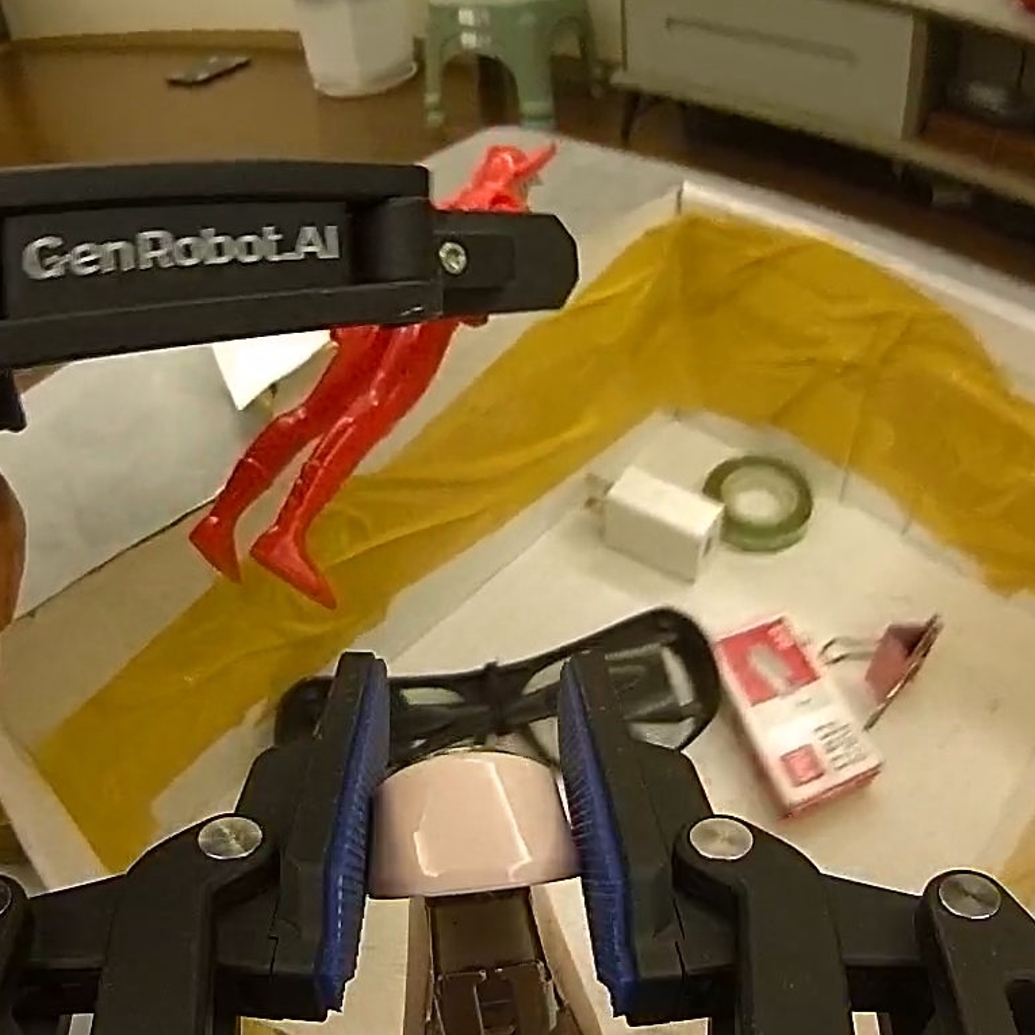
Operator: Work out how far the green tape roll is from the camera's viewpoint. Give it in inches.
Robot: 12.6 inches
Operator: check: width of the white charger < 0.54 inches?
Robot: No
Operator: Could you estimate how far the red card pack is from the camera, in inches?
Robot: 9.4 inches
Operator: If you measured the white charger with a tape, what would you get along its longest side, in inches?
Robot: 1.8 inches
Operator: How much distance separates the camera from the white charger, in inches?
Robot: 11.7 inches
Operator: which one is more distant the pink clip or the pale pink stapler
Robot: The pink clip
